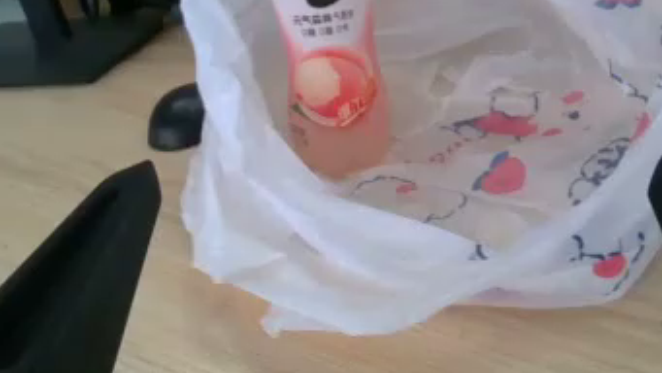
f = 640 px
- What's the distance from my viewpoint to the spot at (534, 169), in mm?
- 382 mm
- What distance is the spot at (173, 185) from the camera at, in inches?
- 17.4 in
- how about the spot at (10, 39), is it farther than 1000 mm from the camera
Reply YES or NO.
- NO
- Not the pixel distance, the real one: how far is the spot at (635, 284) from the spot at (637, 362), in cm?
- 4.7 cm
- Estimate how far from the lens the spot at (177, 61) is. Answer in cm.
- 66.6 cm
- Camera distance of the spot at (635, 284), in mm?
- 293 mm
